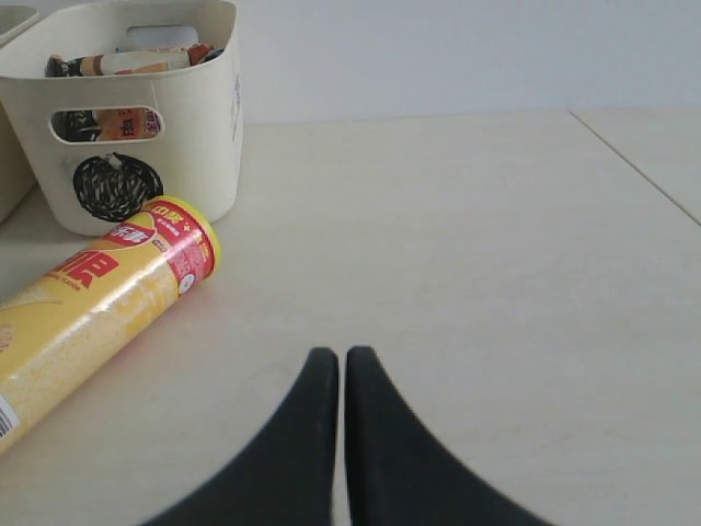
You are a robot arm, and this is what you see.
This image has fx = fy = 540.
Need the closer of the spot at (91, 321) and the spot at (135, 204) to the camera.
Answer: The spot at (91, 321)
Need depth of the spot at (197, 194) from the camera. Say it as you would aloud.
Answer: Eighteen inches
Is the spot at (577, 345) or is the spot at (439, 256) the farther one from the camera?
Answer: The spot at (439, 256)
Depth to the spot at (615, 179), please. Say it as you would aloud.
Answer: Twenty-one inches
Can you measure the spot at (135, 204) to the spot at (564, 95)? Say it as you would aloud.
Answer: Twenty-one inches
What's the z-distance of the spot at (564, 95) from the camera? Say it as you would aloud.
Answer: Twenty-seven inches
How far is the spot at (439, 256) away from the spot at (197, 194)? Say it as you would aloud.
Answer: Eight inches
